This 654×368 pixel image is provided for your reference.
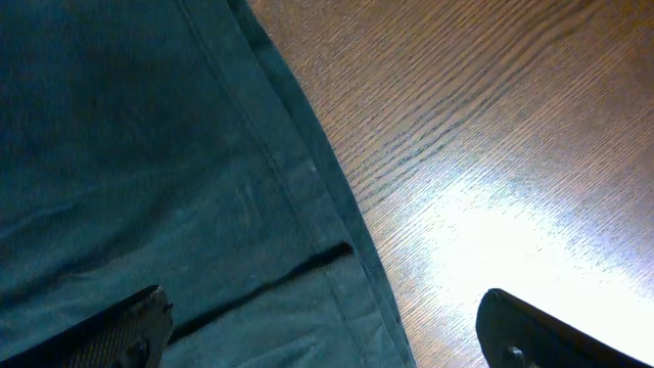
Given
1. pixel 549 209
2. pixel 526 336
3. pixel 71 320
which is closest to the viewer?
pixel 526 336

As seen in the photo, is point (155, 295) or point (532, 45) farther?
point (532, 45)

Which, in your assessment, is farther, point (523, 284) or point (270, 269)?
point (523, 284)

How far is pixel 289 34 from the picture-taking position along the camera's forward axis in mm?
183

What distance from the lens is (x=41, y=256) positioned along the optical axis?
187 mm

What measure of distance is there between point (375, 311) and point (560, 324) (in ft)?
0.55

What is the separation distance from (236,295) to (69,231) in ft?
0.34

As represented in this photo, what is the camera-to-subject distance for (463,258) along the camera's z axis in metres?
0.23

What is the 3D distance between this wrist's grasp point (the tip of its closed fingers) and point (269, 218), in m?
0.11

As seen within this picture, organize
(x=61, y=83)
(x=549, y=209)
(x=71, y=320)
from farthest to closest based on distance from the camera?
(x=549, y=209) > (x=71, y=320) > (x=61, y=83)

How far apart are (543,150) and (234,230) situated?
0.679 ft

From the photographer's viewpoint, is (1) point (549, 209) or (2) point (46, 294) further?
(1) point (549, 209)

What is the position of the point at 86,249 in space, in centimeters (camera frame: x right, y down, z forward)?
(-13.8, 3.9, 19.0)

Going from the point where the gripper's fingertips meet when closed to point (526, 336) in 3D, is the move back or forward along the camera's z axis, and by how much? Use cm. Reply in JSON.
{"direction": "back", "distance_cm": 2.1}

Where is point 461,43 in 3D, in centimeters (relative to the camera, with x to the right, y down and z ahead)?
(8.2, -8.3, 19.7)

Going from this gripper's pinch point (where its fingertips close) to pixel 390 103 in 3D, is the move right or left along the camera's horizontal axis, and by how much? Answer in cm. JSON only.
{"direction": "right", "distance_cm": 4.0}

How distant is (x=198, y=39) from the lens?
17.7 cm

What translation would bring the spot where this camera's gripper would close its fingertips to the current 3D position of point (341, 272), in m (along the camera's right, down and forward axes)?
(0.012, 0.024, 0.122)

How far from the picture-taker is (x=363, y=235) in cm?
21.4

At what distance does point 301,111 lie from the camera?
0.631 ft

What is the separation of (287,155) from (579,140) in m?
0.20

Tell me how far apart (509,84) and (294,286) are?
186mm

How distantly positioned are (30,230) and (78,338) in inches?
6.66

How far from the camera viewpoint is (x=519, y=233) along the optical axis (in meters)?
0.23

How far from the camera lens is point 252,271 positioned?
208 millimetres

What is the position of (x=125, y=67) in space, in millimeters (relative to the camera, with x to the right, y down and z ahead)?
(-106, -61, 175)

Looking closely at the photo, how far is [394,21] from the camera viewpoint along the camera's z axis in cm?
18.9
